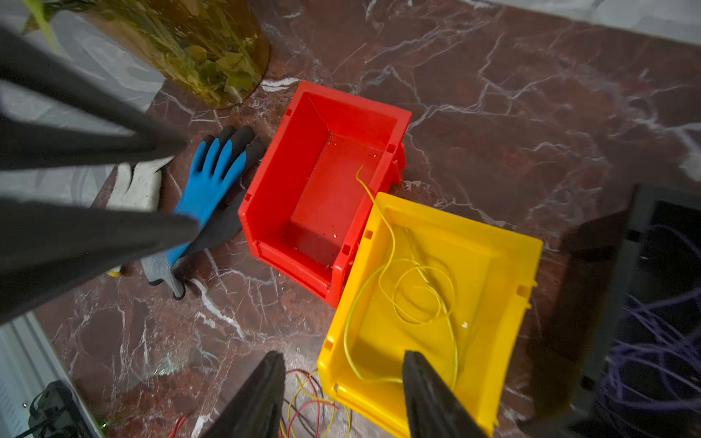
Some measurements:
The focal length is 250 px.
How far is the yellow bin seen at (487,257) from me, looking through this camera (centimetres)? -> 24.1
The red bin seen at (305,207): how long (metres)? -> 0.185
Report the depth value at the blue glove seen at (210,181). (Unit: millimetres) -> 330
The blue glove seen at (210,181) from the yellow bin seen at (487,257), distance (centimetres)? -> 34.2
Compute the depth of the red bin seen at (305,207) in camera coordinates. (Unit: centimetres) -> 30.8
